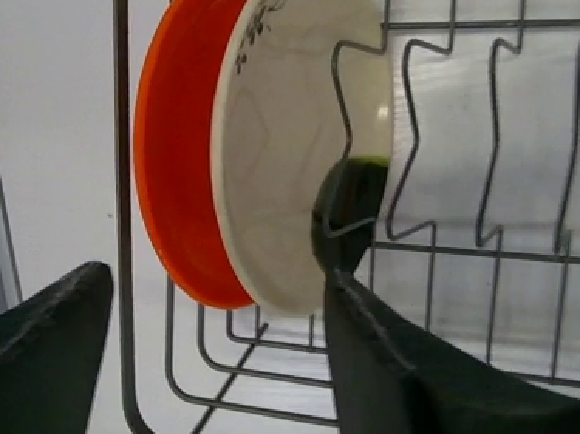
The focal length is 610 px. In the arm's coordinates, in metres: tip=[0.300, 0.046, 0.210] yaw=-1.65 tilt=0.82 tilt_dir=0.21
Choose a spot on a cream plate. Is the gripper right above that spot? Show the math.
Cream plate: at (277, 125)
Where the gripper would land: (305, 224)
Error right in the picture: about -0.006 m
Error up in the picture: about 0.041 m
Picture right, in the arm's axes = (cos(yaw), sin(yaw)) = (cos(-1.65), sin(-1.65)) = (-0.079, -0.997)
Picture up, in the arm's axes = (-sin(yaw), cos(yaw)) = (0.997, -0.079)
Move = error right * picture right + error up * picture up = -0.006 * (-0.079, -0.997) + 0.041 * (0.997, -0.079) = (0.041, 0.003) m
Goal = tip + move = (0.300, 0.046) + (0.041, 0.003) = (0.341, 0.049) m
Length of the move = sqrt(0.041^2 + 0.003^2) = 0.041 m
Lined up (within 0.02 m)? 0.041 >= 0.02, so no
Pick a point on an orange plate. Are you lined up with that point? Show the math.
Orange plate: at (178, 84)
Where the gripper would land: (305, 224)
Error right in the picture: about -0.035 m
Error up in the picture: about 0.054 m
Picture right, in the arm's axes = (cos(yaw), sin(yaw)) = (cos(-1.65), sin(-1.65)) = (-0.079, -0.997)
Picture up, in the arm's axes = (-sin(yaw), cos(yaw)) = (0.997, -0.079)
Move = error right * picture right + error up * picture up = -0.035 * (-0.079, -0.997) + 0.054 * (0.997, -0.079) = (0.057, 0.031) m
Goal = tip + move = (0.300, 0.046) + (0.057, 0.031) = (0.357, 0.077) m
Length of the move = sqrt(0.057^2 + 0.031^2) = 0.065 m
Lined up (within 0.02 m)? 0.065 >= 0.02, so no
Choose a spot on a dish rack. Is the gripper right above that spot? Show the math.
Dish rack: at (480, 241)
Where the gripper would land: (305, 224)
Error right in the picture: about 0.078 m
Error up in the picture: about -0.016 m
Picture right, in the arm's axes = (cos(yaw), sin(yaw)) = (cos(-1.65), sin(-1.65)) = (-0.079, -0.997)
Picture up, in the arm's axes = (-sin(yaw), cos(yaw)) = (0.997, -0.079)
Move = error right * picture right + error up * picture up = 0.078 * (-0.079, -0.997) + (-0.016) * (0.997, -0.079) = (-0.022, -0.077) m
Goal = tip + move = (0.300, 0.046) + (-0.022, -0.077) = (0.278, -0.031) m
Length of the move = sqrt((-0.022)^2 + (-0.077)^2) = 0.080 m
Lined up (within 0.02 m)? 0.080 >= 0.02, so no
